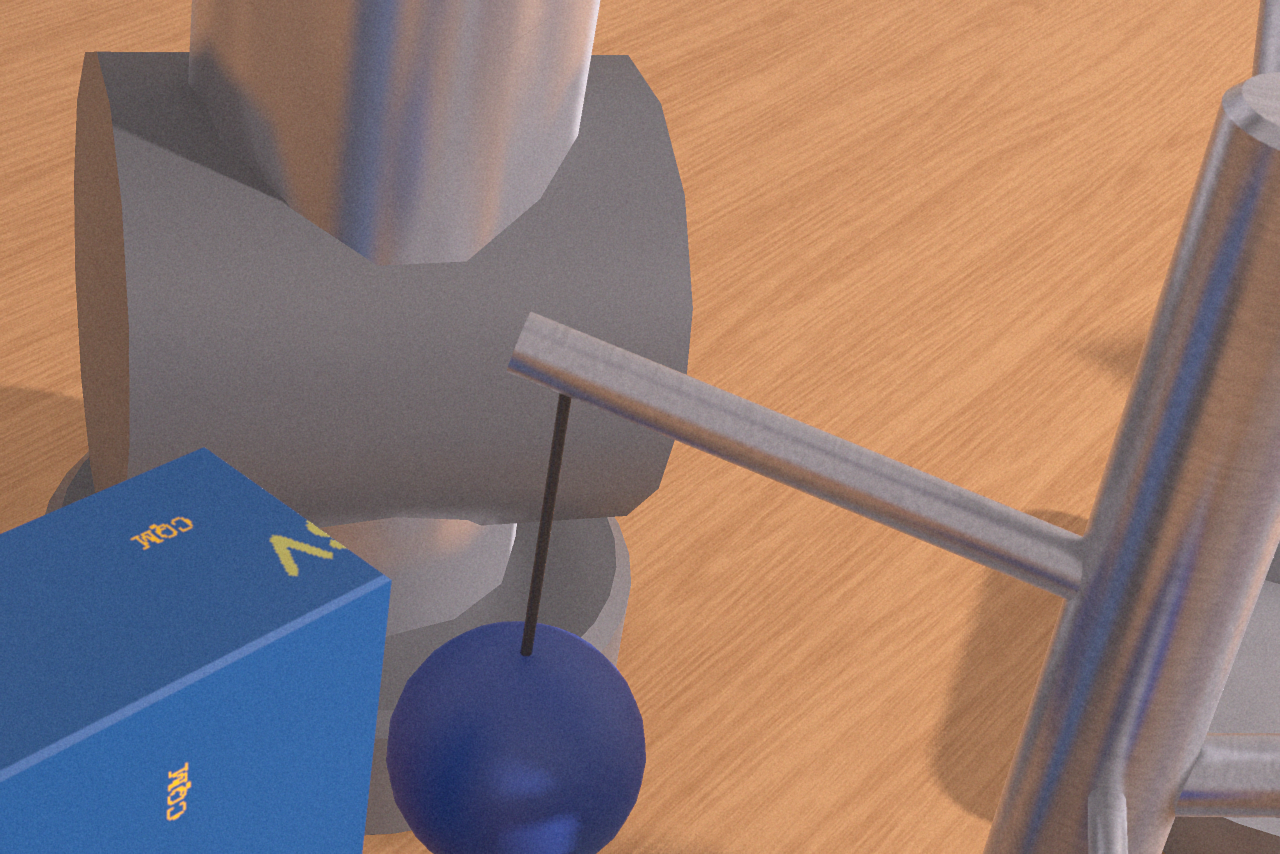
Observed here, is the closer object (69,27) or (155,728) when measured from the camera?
(155,728)

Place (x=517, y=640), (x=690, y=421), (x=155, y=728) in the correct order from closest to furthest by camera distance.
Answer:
(x=155, y=728) < (x=690, y=421) < (x=517, y=640)

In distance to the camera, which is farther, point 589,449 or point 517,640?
point 589,449

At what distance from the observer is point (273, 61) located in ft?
1.317

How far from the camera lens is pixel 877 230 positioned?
74.4 centimetres

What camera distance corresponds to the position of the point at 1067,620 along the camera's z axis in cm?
32.6

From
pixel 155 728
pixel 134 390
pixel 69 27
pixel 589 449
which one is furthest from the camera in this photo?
pixel 69 27

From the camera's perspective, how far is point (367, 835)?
473mm

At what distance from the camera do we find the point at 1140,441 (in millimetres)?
305

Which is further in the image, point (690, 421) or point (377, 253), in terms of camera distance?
point (377, 253)

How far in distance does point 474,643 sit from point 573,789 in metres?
0.029

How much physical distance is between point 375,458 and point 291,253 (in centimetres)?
4.5

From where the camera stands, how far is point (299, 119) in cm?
40.4

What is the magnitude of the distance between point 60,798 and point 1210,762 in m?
0.172

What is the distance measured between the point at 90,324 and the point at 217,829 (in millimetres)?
208

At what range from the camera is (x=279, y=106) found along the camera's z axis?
0.406 m

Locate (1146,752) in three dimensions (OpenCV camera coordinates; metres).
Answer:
(0.074, 0.048, 0.325)

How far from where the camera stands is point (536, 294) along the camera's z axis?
43.0 centimetres

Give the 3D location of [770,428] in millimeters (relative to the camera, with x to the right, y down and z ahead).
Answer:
(19, 0, 321)

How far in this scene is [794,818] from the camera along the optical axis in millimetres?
497

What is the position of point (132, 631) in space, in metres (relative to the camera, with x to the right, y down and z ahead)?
(-0.063, 0.025, 0.274)

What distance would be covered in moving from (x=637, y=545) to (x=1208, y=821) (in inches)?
6.36

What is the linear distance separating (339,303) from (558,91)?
5.8 cm
